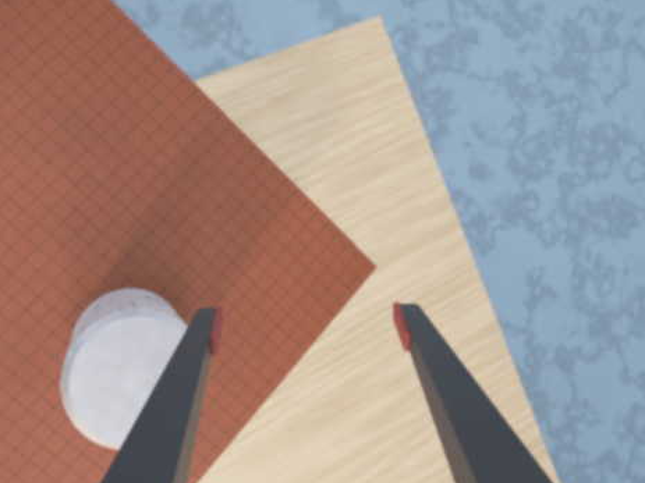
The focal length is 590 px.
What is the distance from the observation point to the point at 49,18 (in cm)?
38.3

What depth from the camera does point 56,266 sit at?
39.0cm

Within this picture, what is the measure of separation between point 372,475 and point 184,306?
0.20m

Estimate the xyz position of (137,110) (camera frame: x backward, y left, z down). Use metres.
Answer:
(-0.405, 0.131, -0.093)

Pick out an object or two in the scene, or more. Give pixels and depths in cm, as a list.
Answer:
- can (117, 362): 30.1 cm

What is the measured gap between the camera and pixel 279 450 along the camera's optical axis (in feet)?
1.47

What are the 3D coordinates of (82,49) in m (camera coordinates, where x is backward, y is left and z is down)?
(-0.392, 0.165, -0.133)

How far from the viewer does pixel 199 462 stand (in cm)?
42.8

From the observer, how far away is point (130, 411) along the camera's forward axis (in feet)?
1.00

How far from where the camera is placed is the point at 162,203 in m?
0.41

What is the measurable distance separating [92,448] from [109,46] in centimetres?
27.8

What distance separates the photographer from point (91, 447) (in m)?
0.40

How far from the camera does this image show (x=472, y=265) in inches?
19.87

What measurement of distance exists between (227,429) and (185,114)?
231mm
